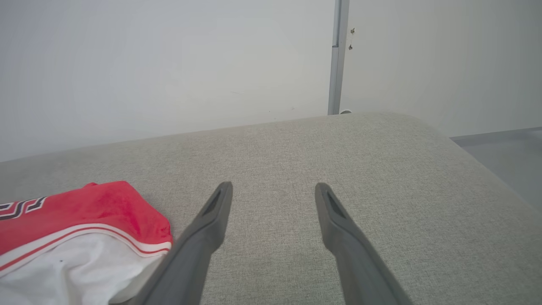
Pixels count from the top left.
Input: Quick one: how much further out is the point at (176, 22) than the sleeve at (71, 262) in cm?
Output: 28.7
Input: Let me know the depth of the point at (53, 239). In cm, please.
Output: 16.2
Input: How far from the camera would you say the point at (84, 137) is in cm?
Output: 56.2
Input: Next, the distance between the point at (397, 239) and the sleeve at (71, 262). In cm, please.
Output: 27.7
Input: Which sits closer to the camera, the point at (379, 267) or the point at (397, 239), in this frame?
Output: point at (379, 267)
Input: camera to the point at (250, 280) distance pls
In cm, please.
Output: 18.2
